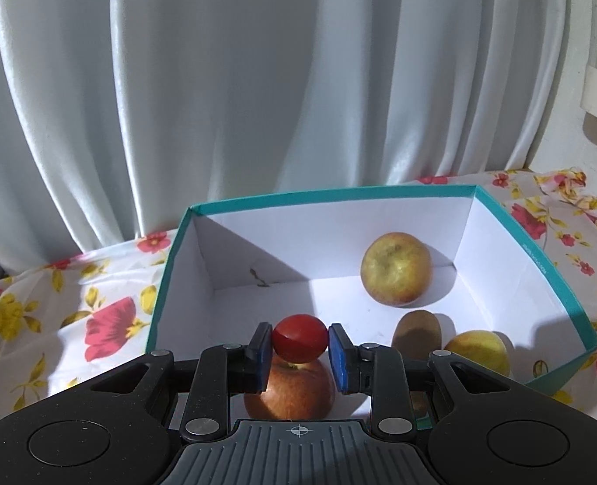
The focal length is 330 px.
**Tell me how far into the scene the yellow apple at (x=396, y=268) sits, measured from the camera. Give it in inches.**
11.1 in

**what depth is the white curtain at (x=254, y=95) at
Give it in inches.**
13.9 in

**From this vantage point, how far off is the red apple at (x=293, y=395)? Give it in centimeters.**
20.0 cm

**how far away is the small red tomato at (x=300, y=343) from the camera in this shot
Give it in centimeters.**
12.7 cm

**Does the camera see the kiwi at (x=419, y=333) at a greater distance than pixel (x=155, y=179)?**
No

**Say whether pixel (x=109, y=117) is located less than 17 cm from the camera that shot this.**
No

